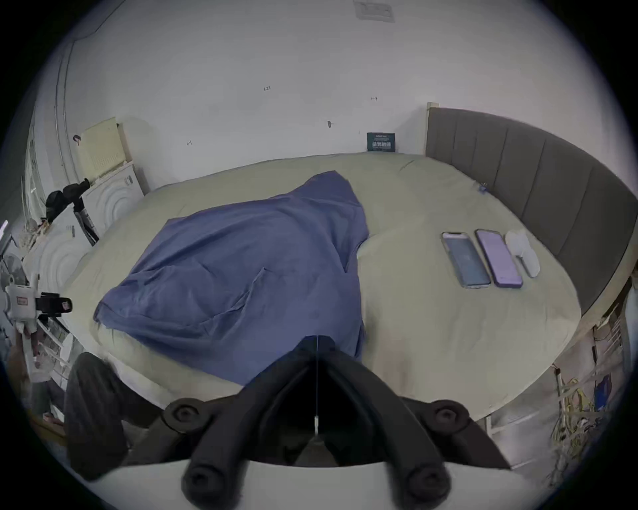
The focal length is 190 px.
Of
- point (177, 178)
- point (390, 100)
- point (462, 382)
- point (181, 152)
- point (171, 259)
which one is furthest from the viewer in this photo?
point (177, 178)

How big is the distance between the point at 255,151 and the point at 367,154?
0.684 m

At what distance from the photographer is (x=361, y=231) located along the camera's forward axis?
1.230ft

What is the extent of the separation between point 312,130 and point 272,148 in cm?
26.7

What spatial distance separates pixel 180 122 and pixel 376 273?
1.530 metres

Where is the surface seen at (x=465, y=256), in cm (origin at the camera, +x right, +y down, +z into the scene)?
(28.3, 0.1, 29.5)

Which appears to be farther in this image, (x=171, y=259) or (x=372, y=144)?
(x=372, y=144)

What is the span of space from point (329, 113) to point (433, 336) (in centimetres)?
114.3

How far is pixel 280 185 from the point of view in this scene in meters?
0.628

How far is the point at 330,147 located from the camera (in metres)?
1.019

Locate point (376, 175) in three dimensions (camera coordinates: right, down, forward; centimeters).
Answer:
(20.7, -29.1, 62.6)

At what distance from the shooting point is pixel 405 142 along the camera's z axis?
94.7 centimetres

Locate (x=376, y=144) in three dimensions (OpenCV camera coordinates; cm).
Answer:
(35.0, -66.8, 98.3)

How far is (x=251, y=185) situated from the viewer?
687mm

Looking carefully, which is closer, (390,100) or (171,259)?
(171,259)

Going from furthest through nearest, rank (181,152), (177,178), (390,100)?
(177,178) > (181,152) > (390,100)

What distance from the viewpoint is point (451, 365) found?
17.6 cm

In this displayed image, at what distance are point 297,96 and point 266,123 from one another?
0.799 feet

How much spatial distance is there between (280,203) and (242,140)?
34.44 inches

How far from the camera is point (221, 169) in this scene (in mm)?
1113

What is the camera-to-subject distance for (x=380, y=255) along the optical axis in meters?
0.328

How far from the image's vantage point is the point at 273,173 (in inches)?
31.09
